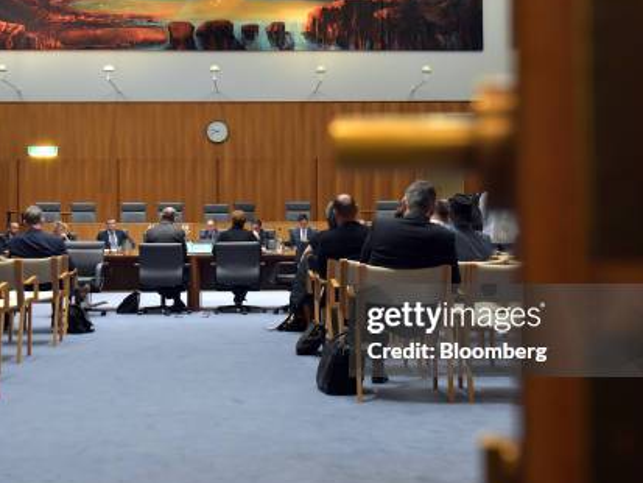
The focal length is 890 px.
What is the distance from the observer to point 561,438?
0.37 meters

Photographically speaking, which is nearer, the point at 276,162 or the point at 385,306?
the point at 385,306

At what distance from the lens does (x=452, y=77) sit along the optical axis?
56.2ft

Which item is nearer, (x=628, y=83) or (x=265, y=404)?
(x=628, y=83)

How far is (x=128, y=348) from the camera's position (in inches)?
281

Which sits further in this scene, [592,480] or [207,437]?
[207,437]

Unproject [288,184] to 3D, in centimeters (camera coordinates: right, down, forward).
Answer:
(-62, -107, 1679)

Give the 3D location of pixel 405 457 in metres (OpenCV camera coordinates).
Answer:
(0.34, 0.88, 3.69)

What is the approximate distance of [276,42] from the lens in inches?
662

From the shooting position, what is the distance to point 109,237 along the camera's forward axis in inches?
510

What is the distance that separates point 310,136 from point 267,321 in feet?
26.5

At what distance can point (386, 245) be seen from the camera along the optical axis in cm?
504

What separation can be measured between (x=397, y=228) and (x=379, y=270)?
319 mm

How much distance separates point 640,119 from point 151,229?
9.99 meters

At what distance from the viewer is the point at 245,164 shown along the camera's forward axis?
1668 centimetres

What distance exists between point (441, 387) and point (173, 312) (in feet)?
17.7

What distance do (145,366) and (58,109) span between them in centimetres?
1139

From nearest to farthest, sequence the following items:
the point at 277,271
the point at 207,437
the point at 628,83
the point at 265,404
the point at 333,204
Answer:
the point at 628,83
the point at 207,437
the point at 265,404
the point at 333,204
the point at 277,271

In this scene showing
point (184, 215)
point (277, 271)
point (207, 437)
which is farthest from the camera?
point (184, 215)

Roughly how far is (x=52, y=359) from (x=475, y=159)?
656cm

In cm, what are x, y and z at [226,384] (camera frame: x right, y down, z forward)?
(-58, 87, 545)

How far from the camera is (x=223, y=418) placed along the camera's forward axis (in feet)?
14.5

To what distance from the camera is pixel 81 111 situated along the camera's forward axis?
1638cm
